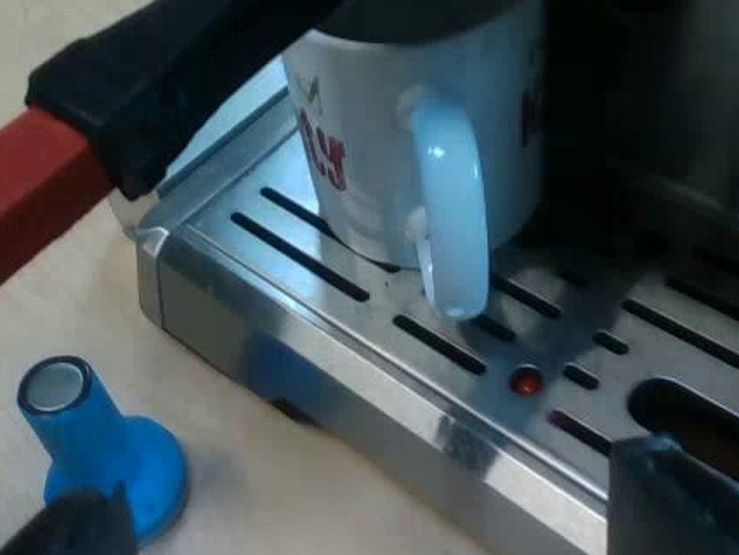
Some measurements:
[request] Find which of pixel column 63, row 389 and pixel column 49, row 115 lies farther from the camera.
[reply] Pixel column 63, row 389 is the farther one.
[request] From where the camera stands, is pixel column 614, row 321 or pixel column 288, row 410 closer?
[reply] Pixel column 614, row 321 is closest.
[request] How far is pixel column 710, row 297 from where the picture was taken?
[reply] Its depth is about 33.9 cm.
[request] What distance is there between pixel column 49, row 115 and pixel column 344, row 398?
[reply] The distance is about 15.7 cm.
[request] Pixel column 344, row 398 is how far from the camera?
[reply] Its depth is about 34.4 cm.
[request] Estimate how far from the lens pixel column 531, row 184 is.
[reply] Depth: 35.8 cm.
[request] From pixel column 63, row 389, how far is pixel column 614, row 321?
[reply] approx 17.5 cm
